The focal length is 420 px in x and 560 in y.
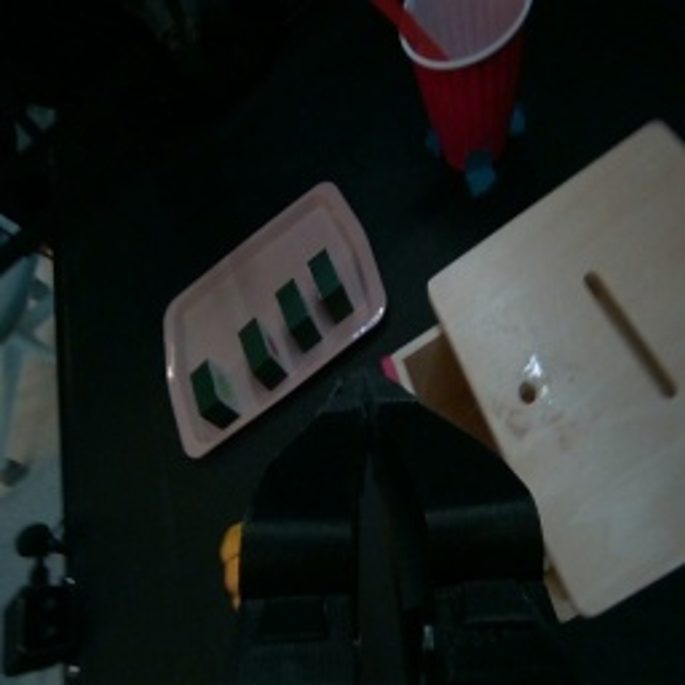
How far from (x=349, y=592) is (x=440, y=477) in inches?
0.93

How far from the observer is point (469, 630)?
0.07 m

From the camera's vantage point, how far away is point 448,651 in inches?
2.57

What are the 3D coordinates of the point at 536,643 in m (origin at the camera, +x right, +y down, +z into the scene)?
(0.030, 0.035, 0.065)

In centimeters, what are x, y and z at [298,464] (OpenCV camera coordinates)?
(-0.9, 1.9, 8.8)

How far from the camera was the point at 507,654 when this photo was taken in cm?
6.4

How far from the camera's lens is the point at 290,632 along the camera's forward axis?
0.07 metres

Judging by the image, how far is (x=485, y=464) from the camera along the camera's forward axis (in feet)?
0.28

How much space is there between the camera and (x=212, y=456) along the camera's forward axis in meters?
0.39

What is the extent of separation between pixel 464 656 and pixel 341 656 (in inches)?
0.75

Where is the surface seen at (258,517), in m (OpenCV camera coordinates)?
(-0.015, 0.023, 0.073)

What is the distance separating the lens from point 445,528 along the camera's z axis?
0.07 meters

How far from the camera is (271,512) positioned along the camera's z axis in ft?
0.24

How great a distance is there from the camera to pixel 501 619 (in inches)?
2.67
